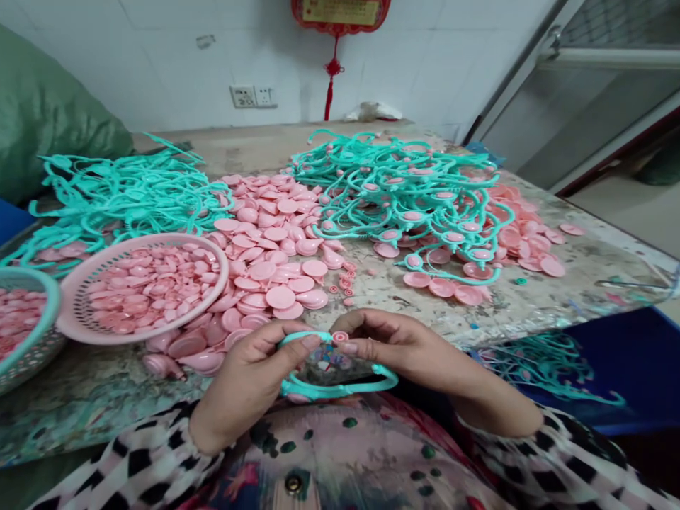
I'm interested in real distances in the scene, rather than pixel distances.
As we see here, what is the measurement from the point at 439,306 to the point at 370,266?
0.475 ft

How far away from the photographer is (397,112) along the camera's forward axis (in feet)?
3.559

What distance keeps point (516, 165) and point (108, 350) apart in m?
2.371

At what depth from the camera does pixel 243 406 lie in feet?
0.496

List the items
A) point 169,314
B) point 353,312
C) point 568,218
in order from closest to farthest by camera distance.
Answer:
point 353,312, point 169,314, point 568,218

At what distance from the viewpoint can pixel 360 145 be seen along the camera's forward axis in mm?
573

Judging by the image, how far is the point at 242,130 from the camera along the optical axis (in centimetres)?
93.2

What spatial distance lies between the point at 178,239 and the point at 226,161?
0.525 metres

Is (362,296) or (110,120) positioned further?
(110,120)

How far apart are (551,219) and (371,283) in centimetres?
52.9

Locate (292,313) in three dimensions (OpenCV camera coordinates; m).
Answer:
(-0.075, 0.119, 0.335)

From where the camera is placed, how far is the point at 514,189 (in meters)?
0.600

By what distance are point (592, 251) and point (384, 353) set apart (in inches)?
24.70

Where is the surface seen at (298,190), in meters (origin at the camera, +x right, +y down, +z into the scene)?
(-0.108, -0.214, 0.546)

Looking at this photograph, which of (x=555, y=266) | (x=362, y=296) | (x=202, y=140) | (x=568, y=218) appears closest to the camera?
(x=362, y=296)

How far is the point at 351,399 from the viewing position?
279 mm

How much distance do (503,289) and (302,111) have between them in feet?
3.769

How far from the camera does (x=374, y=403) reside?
0.283 meters

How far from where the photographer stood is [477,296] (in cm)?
41.0

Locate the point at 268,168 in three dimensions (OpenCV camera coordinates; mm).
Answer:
(-230, -363, 682)

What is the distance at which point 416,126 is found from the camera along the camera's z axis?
1.012 m

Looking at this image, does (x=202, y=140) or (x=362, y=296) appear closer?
(x=362, y=296)
